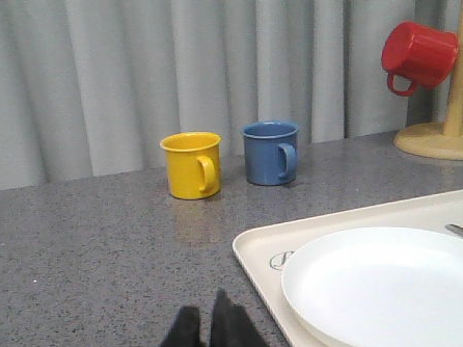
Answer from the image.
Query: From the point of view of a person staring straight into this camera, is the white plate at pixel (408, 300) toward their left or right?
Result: Left
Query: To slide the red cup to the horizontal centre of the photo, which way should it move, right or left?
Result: Left
